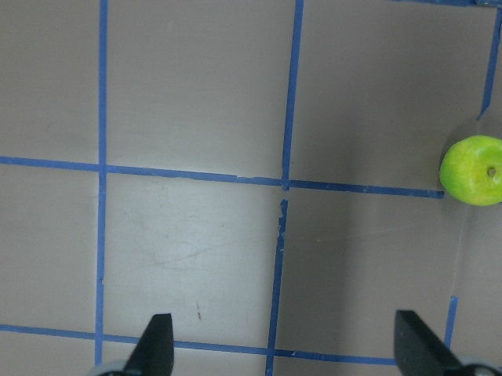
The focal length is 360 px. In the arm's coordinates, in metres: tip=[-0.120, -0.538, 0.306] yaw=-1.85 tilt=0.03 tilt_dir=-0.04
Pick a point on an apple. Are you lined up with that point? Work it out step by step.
Apple: at (471, 164)
Going straight down, the gripper lands at: (266, 213)
Offset right in the picture ≈ 0.232 m
Offset up in the picture ≈ 0.059 m
Picture right, in the arm's axes = (cos(yaw), sin(yaw)) = (cos(-1.85), sin(-1.85)) = (-0.276, -0.961)
Picture up, in the arm's axes = (-sin(yaw), cos(yaw)) = (0.961, -0.276)
Move = offset right · picture right + offset up · picture up = 0.232 · (-0.276, -0.961) + 0.059 · (0.961, -0.276) = (-0.007, -0.239) m
Target = tip + move = (-0.120, -0.538) + (-0.007, -0.239) = (-0.127, -0.777) m
Length of the move = √((-0.007)² + (-0.239)²) = 0.239 m
Lined up (within 0.02 m)? 0.239 ≥ 0.02, so no
